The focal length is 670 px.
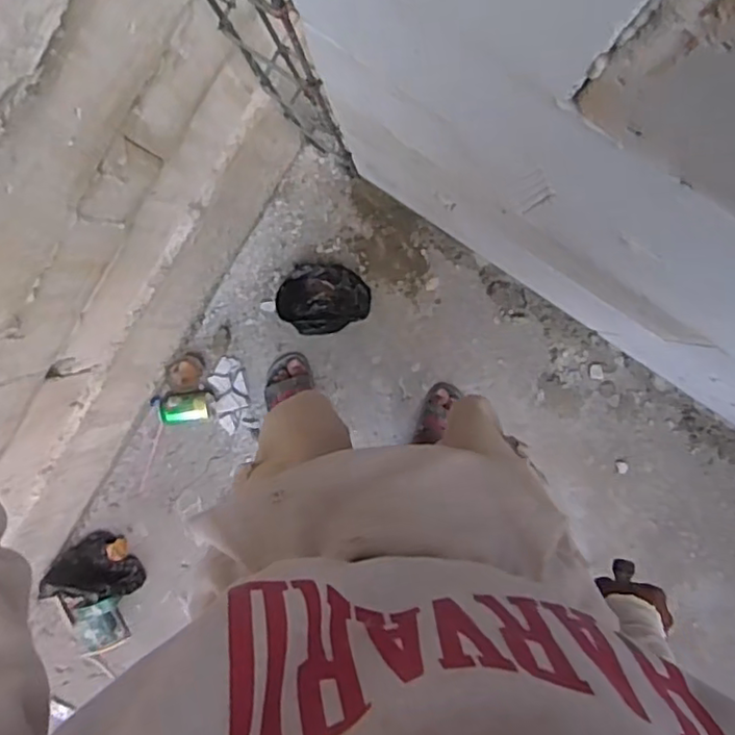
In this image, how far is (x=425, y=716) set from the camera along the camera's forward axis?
25.3 cm

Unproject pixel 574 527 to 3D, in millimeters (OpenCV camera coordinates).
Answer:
(484, 374, 1578)

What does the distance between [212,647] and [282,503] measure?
0.263m

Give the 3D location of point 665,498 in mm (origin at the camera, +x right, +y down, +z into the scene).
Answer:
(694, 304, 1568)

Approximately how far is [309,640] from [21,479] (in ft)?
3.595

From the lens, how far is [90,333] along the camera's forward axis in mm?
1133

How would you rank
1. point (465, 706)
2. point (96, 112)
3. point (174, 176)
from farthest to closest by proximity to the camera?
point (174, 176) → point (96, 112) → point (465, 706)

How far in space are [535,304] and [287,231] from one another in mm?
577

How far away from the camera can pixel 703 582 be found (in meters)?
1.586

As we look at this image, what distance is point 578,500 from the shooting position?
1.573 m

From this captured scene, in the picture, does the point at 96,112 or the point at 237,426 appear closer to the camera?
the point at 96,112

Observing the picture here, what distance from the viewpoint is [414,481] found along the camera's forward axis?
0.554m

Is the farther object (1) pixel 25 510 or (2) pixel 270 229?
(2) pixel 270 229

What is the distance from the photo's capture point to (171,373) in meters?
1.498

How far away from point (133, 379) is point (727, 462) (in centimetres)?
133.1

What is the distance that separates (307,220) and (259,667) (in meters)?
1.308

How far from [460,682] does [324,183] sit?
1344 mm

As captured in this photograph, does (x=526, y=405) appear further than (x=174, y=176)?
Yes

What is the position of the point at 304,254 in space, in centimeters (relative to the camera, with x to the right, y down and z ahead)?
(-14.2, -25.5, 152.4)

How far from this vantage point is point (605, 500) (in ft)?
5.147

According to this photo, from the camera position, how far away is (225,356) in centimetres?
154.7

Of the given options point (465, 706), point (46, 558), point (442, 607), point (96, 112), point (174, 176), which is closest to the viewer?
point (465, 706)

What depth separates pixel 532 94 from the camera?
46.3cm
